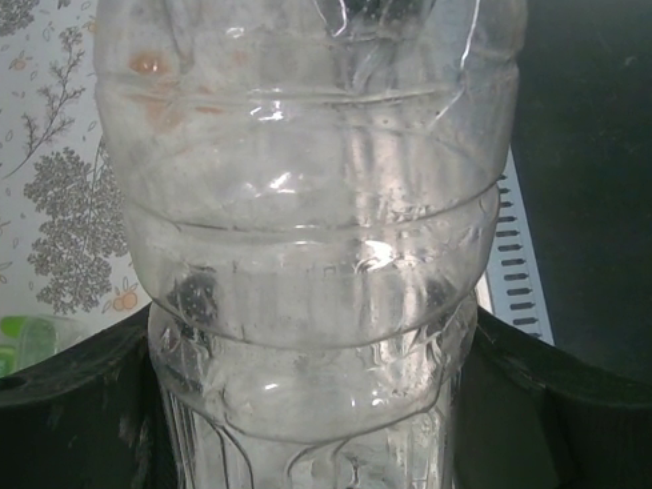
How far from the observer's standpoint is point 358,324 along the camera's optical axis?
76mm

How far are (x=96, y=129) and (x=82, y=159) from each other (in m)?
0.025

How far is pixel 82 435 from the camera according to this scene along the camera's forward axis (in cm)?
7.2

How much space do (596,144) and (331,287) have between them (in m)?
0.419

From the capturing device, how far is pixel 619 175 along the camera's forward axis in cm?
42.0

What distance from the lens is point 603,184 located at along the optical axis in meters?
0.416

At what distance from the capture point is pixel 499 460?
0.287 feet

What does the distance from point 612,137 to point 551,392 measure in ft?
1.396

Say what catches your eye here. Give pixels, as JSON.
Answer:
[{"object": "clear bottle", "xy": [306, 168]}]

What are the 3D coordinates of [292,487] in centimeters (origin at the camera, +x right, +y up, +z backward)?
(-0.5, -3.3, -7.3)

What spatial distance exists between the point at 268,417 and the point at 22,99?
1.317ft

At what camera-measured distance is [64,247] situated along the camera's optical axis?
1.178 ft

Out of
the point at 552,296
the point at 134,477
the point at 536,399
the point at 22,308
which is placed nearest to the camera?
the point at 536,399

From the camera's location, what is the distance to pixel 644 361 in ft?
1.269

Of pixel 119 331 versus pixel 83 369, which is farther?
pixel 119 331

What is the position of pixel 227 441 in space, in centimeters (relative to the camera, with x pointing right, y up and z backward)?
(-1.4, -2.7, -7.2)

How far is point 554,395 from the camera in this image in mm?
69
